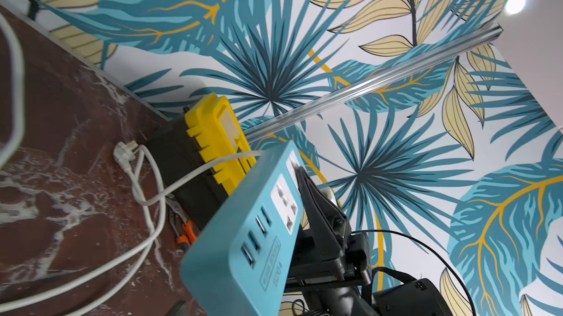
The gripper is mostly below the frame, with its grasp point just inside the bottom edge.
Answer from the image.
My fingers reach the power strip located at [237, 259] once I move 2 cm to the left, 1 cm up and 2 cm forward.
